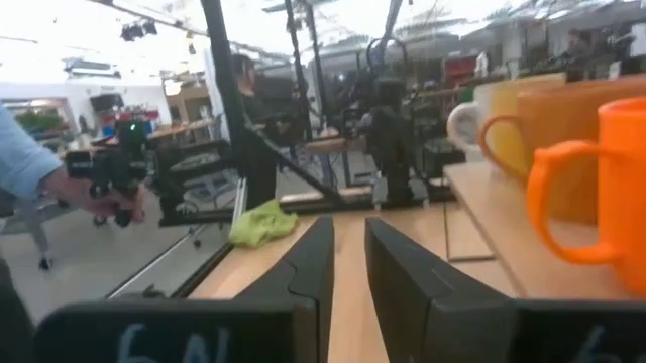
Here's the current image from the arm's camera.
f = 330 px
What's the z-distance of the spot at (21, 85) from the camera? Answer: Approximately 380.9 centimetres.
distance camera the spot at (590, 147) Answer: It's about 15.1 centimetres away.
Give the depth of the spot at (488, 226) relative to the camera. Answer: About 26.2 centimetres from the camera.
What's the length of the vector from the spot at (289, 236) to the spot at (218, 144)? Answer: About 37.5 centimetres.
